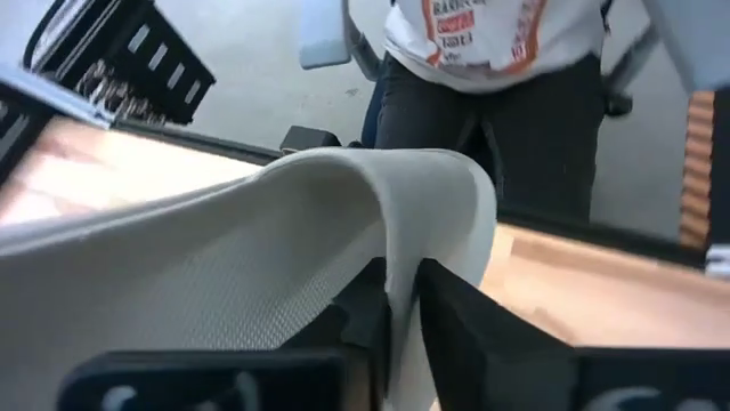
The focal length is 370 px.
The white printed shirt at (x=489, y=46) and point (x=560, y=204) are 28 cm apart.
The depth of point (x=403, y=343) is 9 cm.
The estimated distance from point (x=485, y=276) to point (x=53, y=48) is 72 cm.
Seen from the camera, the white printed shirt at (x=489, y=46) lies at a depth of 60 cm.
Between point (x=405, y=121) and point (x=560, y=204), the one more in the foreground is point (x=560, y=204).
